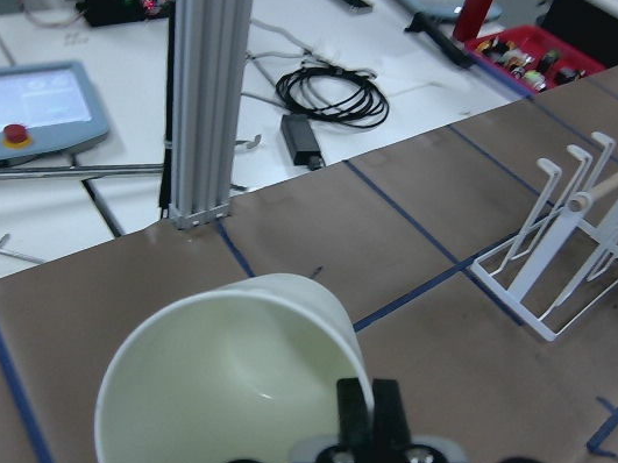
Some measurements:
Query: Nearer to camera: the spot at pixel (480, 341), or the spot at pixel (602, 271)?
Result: the spot at pixel (480, 341)
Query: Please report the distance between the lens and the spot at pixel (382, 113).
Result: approx. 105.4 cm
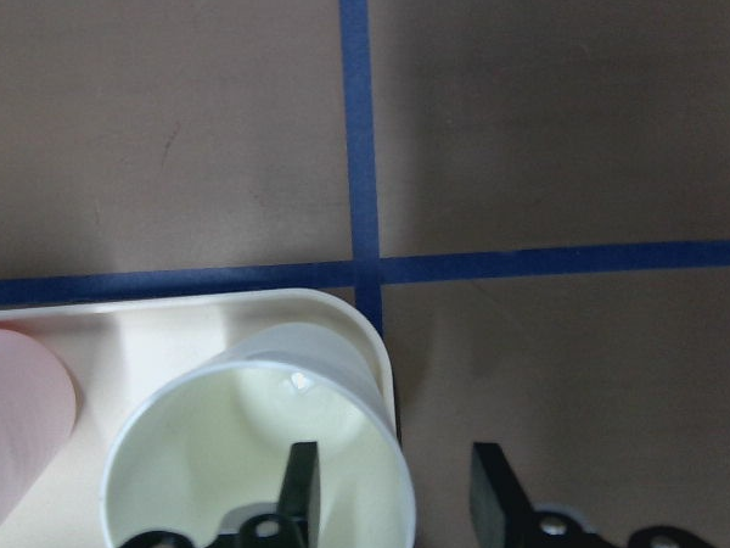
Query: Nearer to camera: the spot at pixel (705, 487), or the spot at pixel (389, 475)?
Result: the spot at pixel (389, 475)
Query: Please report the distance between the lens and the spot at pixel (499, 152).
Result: approx. 20.4 cm
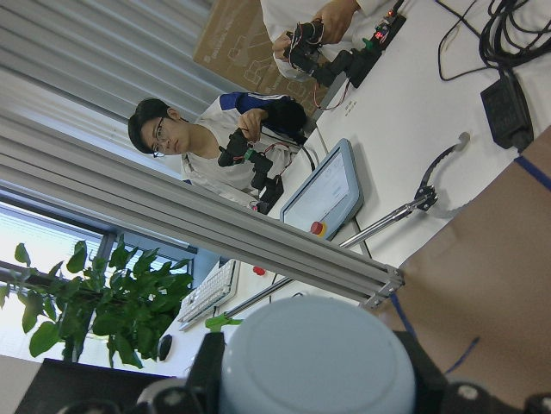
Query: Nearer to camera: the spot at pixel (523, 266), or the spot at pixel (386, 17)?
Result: the spot at pixel (523, 266)
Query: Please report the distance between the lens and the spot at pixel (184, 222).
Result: approx. 45.2 cm
